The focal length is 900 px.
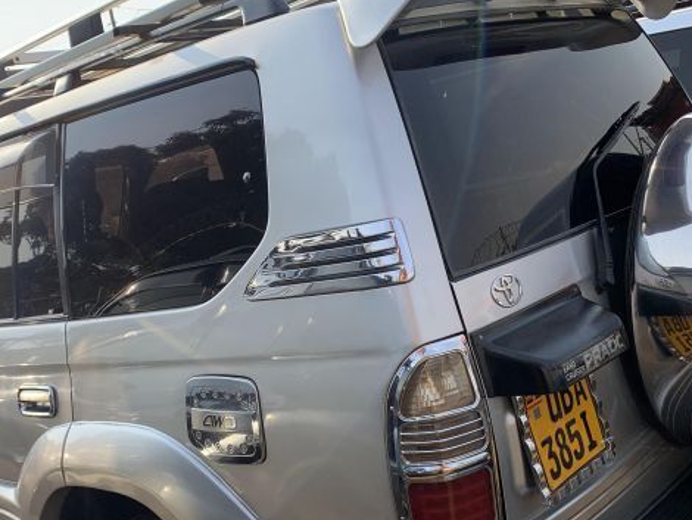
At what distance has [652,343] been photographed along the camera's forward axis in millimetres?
2064

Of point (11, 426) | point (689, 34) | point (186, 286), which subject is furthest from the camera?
point (689, 34)

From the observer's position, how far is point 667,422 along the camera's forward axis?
7.00ft

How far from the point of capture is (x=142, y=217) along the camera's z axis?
2.27m

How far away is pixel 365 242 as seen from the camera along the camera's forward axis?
180cm

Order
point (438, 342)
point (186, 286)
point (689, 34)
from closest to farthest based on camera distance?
point (438, 342) → point (186, 286) → point (689, 34)

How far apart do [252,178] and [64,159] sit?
0.74 m

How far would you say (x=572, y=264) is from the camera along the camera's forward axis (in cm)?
212

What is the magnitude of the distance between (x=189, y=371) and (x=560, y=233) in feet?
3.00

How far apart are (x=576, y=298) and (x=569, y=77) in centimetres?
64

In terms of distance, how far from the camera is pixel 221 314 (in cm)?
200

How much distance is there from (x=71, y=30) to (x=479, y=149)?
1.44 meters

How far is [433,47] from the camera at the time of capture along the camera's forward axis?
2.07 m

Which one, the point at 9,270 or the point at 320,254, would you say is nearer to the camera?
the point at 320,254

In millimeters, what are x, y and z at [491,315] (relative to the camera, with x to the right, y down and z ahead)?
(293, 115, 1850)

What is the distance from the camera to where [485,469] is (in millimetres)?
1757

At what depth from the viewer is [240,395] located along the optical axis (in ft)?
6.37

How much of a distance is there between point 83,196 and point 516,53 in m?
1.18

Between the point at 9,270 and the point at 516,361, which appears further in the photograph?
the point at 9,270

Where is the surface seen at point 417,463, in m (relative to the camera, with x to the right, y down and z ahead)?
(0.14, 0.39, 1.72)

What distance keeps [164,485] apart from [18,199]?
1.06 metres

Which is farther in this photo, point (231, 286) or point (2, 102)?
point (2, 102)

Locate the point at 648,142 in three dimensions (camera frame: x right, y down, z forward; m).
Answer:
(0.83, -0.32, 2.58)
